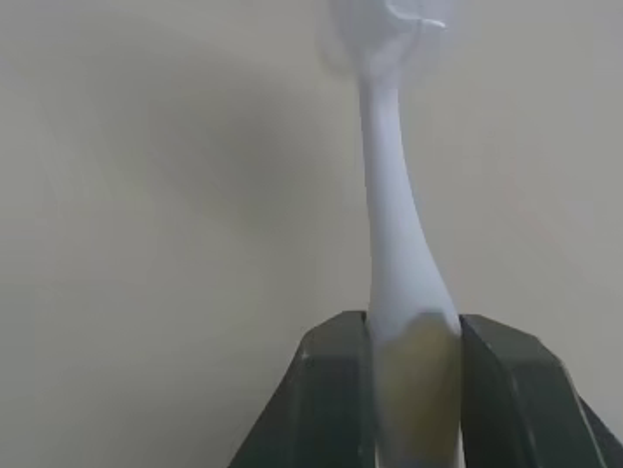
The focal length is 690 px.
### i need the depth for the toothbrush located at [395, 215]
[millimeters] Tell me briefly.
Somewhere near 97mm.

### i need the depth for pixel [412, 231]
[millimeters] Tell me briefly.
Somewhere near 96mm.

### i need the depth for pixel [397, 243]
[millimeters] Tell me briefly.
Somewhere near 95mm.

### i need the depth for pixel [248, 444]
[millimeters] Tell me briefly.
Somewhere near 67mm.

### i need the depth for pixel [468, 320]
[millimeters] Tell me briefly.
Somewhere near 88mm.

